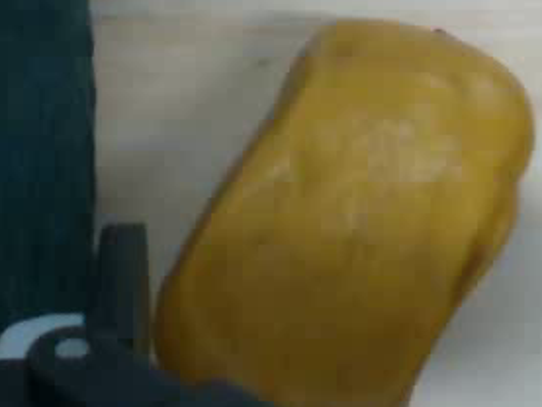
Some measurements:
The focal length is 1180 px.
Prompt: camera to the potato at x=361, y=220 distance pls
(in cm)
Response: 21.2 cm, roughly.

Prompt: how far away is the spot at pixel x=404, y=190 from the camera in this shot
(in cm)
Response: That's 21.2 cm.

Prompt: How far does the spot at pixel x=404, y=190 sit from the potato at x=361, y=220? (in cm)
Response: They're about 0.9 cm apart.

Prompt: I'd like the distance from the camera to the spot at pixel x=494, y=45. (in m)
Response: That's 0.264 m.

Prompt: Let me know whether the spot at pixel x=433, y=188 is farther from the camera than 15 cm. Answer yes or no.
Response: yes

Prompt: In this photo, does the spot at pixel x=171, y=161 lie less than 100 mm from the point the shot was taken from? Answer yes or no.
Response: no

